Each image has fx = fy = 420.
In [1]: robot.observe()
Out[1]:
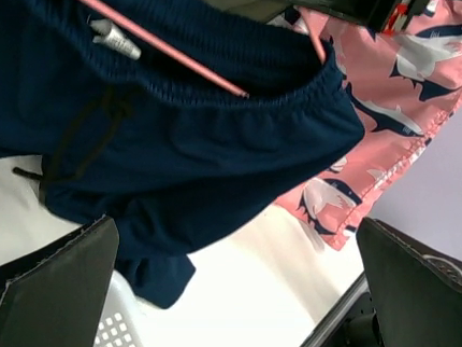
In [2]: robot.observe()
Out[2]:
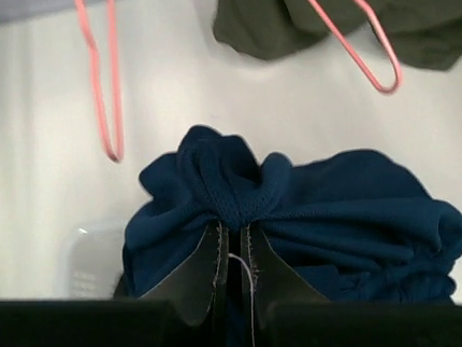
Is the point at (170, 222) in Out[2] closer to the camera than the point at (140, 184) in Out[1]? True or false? True.
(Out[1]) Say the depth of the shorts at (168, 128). About 33.9 centimeters.
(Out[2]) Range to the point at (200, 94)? About 64.0 centimeters.
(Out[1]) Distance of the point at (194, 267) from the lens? About 55.1 centimeters.
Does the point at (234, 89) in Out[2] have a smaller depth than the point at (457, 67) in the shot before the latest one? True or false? False.
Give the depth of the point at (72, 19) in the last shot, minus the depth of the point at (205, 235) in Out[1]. 29.6 centimeters.
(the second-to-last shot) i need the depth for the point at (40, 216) About 47.4 centimeters.
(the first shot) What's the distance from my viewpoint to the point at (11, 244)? About 44.2 centimeters.
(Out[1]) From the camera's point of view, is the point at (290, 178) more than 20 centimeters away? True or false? True.
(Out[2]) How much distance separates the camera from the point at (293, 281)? About 8.9 centimeters.
